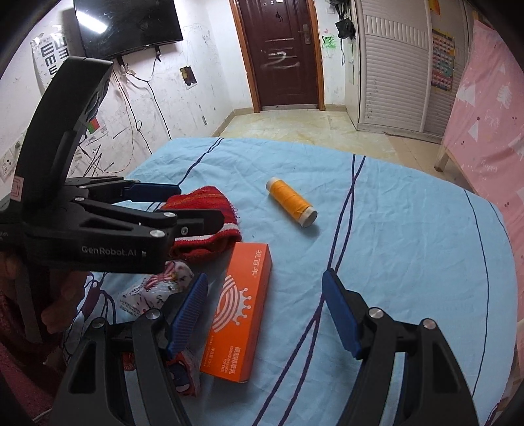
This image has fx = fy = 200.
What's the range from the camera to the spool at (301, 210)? 162 mm
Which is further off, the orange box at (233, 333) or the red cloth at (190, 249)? the red cloth
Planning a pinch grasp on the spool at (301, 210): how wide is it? 18 mm
